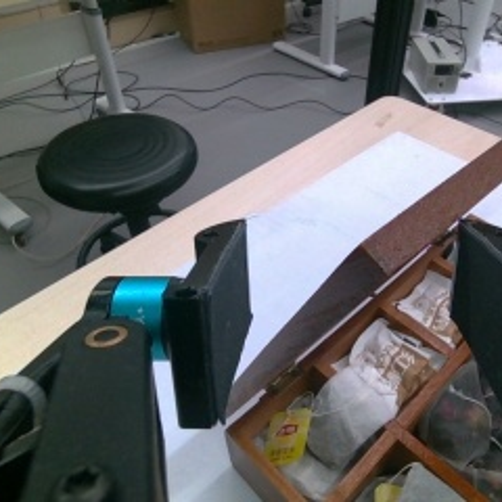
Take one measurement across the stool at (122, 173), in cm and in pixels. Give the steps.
Actual size: about 28.4 cm
Edges: (63, 203), (192, 139)
Apparent size = sqrt((192 - 63)^2 + (203 - 139)^2) = 144 px
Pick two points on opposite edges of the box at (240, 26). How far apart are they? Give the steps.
Actual size: about 53.8 cm
Edges: (180, 26), (283, 26)
Apparent size = 283 - 180 = 103 px
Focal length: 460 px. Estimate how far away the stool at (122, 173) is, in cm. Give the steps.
Depth = focal length * actual size / apparent size = 460 * 28.4 / 144 = 90.7 cm
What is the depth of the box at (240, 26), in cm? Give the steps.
Depth = focal length * actual size / apparent size = 460 * 53.8 / 103 = 240.3 cm
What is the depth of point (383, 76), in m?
1.317
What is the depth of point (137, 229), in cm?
99.9
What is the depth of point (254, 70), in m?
2.219
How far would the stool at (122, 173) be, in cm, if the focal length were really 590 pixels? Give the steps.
Depth = focal length * actual size / apparent size = 590 * 28.4 / 144 = 116.4 cm
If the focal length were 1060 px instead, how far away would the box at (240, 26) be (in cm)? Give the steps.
Depth = focal length * actual size / apparent size = 1060 * 53.8 / 103 = 553.7 cm
